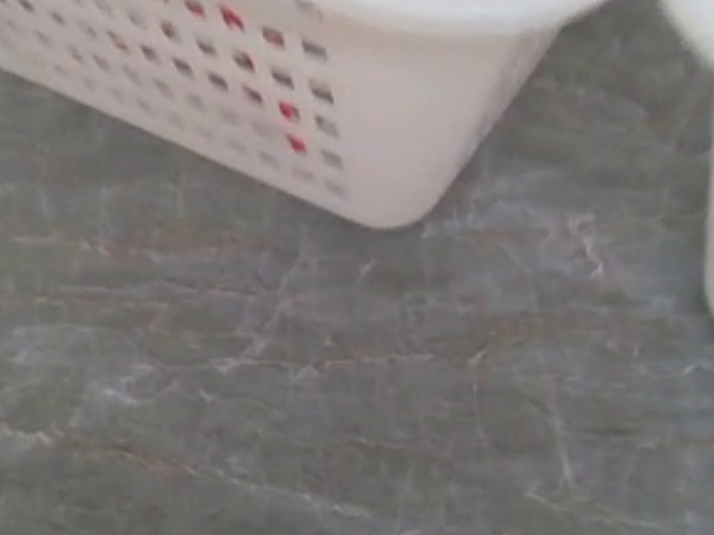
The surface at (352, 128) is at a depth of 22.8cm.
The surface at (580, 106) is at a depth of 31.3cm.
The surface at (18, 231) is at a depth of 26.8cm.
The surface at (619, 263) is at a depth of 27.1cm.
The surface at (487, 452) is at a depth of 23.0cm.
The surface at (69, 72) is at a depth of 27.6cm.
